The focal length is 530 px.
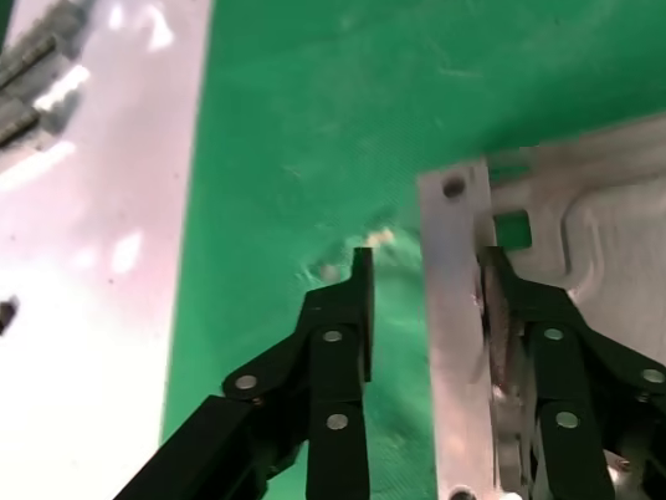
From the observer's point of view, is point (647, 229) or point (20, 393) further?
point (20, 393)

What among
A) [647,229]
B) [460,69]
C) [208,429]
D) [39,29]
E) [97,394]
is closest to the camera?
[208,429]

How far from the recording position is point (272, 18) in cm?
30.4

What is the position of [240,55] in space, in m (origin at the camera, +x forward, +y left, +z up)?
(0.315, 0.052, 0.113)

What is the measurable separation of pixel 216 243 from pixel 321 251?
0.072 metres

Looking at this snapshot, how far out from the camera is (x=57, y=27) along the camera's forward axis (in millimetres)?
466

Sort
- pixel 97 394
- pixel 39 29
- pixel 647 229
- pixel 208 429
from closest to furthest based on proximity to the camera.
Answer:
pixel 208 429 < pixel 647 229 < pixel 97 394 < pixel 39 29

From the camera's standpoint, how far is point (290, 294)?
0.252 metres

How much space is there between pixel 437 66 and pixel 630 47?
77mm

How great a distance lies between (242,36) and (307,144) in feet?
0.316

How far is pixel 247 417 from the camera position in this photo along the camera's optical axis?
100 mm

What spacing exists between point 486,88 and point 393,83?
0.047 metres

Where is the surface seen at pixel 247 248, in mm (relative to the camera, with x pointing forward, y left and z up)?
(275, 42, 1)

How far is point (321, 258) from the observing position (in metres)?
0.245

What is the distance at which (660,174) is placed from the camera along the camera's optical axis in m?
0.162

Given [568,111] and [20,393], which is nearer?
[568,111]

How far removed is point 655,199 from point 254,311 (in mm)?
180

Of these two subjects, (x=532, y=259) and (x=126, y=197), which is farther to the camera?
(x=126, y=197)

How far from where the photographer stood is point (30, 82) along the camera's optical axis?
46.4 cm

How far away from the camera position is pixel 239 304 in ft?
0.893

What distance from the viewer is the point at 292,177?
10.52 inches

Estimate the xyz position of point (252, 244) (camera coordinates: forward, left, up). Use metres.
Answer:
(0.274, 0.040, 0.003)

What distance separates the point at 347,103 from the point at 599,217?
0.133 meters
